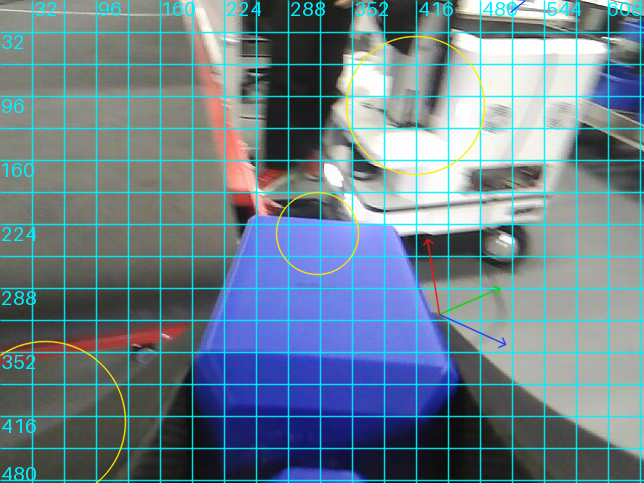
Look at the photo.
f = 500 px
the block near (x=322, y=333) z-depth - 9 centimetres
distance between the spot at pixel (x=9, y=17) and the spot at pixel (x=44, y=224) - 115 centimetres
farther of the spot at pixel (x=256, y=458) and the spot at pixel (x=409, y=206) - the spot at pixel (x=409, y=206)
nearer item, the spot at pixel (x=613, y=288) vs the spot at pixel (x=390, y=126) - the spot at pixel (x=390, y=126)
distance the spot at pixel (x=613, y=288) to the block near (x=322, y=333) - 210 centimetres
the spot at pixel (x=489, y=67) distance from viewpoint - 141 centimetres
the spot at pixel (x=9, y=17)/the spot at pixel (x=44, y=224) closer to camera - the spot at pixel (x=44, y=224)
